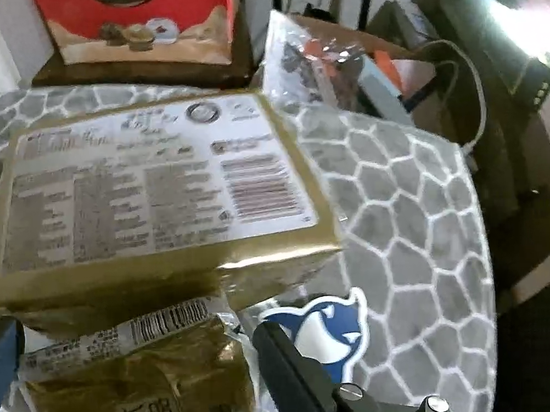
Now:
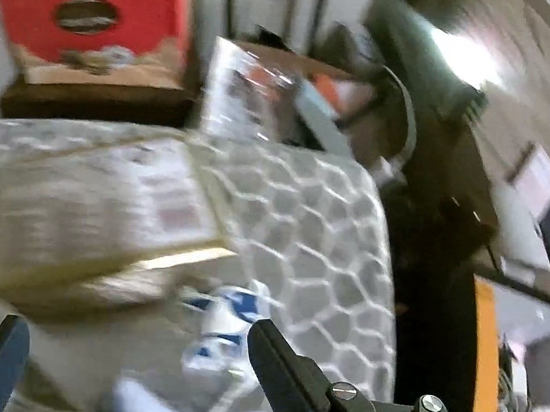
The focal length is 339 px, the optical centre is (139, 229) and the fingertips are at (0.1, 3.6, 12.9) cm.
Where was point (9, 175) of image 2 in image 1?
[24, 143]
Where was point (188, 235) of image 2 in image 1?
[277, 222]
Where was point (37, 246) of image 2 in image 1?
[54, 236]
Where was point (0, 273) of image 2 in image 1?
[6, 273]
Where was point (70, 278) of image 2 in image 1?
[105, 280]
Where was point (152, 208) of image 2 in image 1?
[222, 183]
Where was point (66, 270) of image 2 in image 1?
[97, 269]
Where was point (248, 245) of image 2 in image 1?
[344, 238]
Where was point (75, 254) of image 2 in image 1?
[107, 247]
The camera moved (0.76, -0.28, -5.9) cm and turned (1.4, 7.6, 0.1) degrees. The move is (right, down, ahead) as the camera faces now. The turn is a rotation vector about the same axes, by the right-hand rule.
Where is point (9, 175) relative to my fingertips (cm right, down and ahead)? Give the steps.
In image 1: (24, 143)
Lens distortion: small
With the camera's turn undone = (24, 143) rotated by (-1.4, -7.6, -0.1) degrees = (-28, 147)
Disparity in x = -28 - 9 = -37 px
Pixels from centre = -28 - 139 = -167 px
Depth = (focal length * move right - pixels from centre * move ahead) / disparity = (339 * 0.76 - (-167) * (-5.9)) / (-37) = (257.64 - 985.3) / (-37) = -727.66 / (-37) = 19.7 cm
Right of the camera: about -8.0 cm
Down from the camera: about -3.3 cm
From the fingertips = (right, down, depth) - fingertips = (-8.0, -3.3, 19.7) - (0.1, 3.6, 12.9) = (-8.1, -6.9, 6.8) cm
Between the fingers? no
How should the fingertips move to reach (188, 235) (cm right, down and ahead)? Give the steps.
In image 1: (277, 222)
Lens distortion: too large to triangulate
Estimated depth: about 17.4 cm
Right of the camera = (x - centre x) * depth / focal length = (188 - 139) * 17.4 / 339 = 2.5 cm
Down from the camera = (y - centre y) * depth / focal length = (235 - 229) * 17.4 / 339 = 0.3 cm
From the fingertips = (right, down, depth) - fingertips = (2.5, 0.3, 17.4) - (0.1, 3.6, 12.9) = (2.4, -3.3, 4.5) cm
Between the fingers? no
